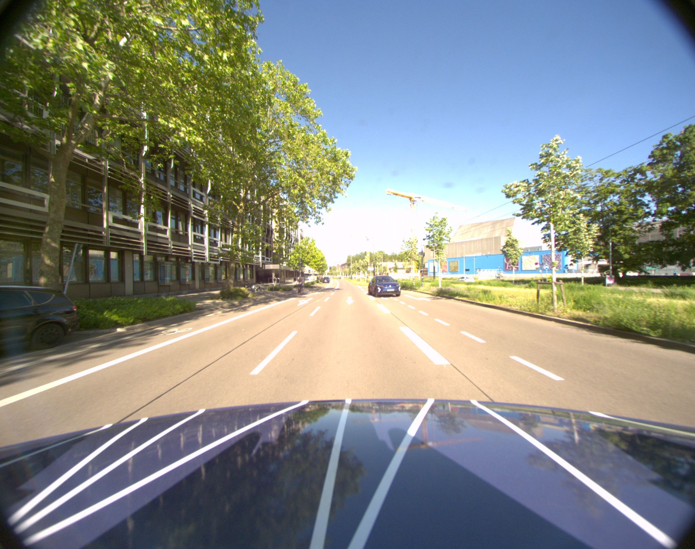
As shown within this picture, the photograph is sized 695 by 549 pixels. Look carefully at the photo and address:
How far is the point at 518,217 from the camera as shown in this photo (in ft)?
30.7

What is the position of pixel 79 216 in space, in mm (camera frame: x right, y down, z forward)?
(-14907, -3371, 13520)

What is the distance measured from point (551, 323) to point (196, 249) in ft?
88.5

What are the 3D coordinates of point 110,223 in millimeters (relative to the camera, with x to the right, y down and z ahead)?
(-13831, -3104, 14181)

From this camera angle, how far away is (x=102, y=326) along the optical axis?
26.6 ft

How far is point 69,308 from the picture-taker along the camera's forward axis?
21.3 ft

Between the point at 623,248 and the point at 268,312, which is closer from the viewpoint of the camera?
the point at 268,312

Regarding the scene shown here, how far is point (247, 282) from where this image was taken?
1417 inches

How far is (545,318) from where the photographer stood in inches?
304

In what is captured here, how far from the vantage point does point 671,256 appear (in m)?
26.6

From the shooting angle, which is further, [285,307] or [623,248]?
[623,248]

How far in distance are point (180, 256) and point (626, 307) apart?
27.0m

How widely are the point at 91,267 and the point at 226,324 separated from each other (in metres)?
14.4

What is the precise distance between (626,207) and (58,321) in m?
44.6

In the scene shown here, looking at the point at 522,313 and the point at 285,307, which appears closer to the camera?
the point at 522,313

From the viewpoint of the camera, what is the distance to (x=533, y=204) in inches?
354

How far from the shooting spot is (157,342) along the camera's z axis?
6.90 m

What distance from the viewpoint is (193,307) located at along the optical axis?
12.5 m

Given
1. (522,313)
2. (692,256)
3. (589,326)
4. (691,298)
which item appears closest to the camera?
(589,326)

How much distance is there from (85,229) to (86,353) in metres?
10.8

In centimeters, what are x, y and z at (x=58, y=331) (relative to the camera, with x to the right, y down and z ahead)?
(-747, 139, 627)

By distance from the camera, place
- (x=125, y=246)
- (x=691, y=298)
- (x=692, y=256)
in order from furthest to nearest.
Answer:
(x=692, y=256), (x=125, y=246), (x=691, y=298)

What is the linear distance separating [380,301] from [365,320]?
6.69m
